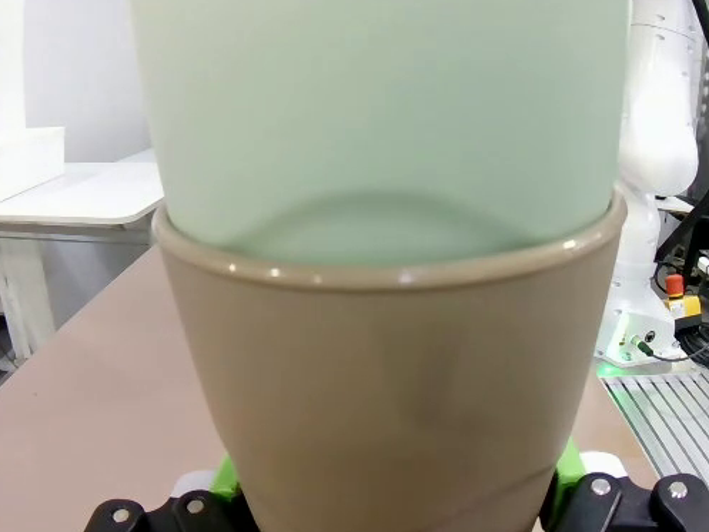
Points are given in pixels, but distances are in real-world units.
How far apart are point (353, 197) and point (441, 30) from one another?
2.2cm

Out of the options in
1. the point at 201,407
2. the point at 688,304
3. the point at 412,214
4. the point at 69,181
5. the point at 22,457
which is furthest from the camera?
the point at 69,181

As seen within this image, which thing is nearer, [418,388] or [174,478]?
[418,388]

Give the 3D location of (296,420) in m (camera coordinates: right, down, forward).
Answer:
(-0.009, 0.023, 0.073)

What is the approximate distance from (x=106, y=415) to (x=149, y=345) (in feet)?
0.416

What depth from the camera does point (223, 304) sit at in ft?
0.226

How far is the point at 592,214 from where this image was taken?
6.9cm

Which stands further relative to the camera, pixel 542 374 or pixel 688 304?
pixel 688 304

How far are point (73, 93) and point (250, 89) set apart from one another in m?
2.323

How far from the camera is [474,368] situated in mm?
67

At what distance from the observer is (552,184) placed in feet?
0.205

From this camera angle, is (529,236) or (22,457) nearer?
(529,236)

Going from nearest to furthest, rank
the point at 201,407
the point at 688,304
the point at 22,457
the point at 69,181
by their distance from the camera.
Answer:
the point at 22,457 < the point at 201,407 < the point at 688,304 < the point at 69,181

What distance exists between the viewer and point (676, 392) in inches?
28.16

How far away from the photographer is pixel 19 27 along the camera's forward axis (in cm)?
147.5

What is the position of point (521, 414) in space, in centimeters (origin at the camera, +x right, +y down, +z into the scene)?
(2.6, 2.3, 7.5)

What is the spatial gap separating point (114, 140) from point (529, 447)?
266.4 centimetres

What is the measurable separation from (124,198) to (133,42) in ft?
5.802

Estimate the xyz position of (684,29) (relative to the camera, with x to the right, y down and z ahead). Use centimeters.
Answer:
(46.7, -33.3, 57.1)

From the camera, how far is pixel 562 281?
6.6 centimetres

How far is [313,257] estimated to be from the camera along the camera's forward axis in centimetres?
6.4

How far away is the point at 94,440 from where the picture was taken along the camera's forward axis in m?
0.377

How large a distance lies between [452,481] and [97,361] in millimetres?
500
